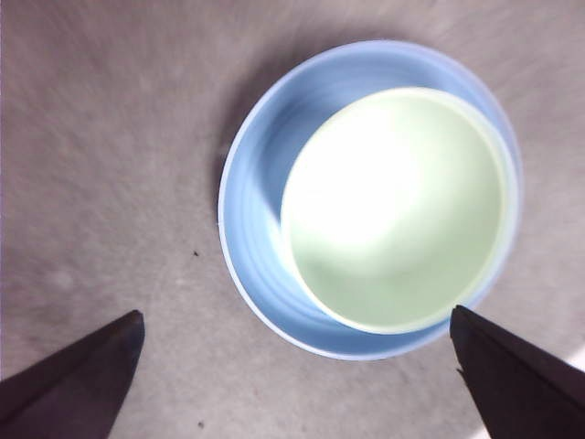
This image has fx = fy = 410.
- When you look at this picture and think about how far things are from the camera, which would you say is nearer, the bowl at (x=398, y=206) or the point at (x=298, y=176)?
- the point at (x=298, y=176)
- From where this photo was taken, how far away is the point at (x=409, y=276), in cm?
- 27.2 cm
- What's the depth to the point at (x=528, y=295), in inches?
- 12.9 in
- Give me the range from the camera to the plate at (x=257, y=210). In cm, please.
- 26.8 cm
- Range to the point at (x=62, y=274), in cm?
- 25.9 cm
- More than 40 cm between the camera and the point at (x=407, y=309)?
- nope
